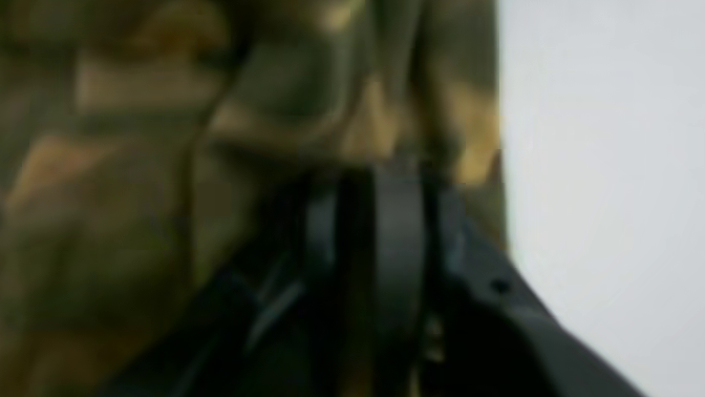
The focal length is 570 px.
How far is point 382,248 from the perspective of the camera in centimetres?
9.0

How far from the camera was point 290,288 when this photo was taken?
8.8cm

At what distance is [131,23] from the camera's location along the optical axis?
0.125 meters

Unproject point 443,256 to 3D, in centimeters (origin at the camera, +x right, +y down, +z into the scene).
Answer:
(1.5, 0.9, 9.0)

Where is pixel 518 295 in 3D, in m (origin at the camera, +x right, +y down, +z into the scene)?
(0.024, 0.014, 0.082)

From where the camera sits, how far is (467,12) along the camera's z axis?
0.131 m

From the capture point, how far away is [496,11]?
0.425ft

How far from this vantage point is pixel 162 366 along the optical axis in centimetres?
6.9

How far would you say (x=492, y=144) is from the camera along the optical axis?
0.132 metres

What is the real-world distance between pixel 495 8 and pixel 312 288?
0.079 m

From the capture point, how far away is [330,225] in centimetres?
9.4
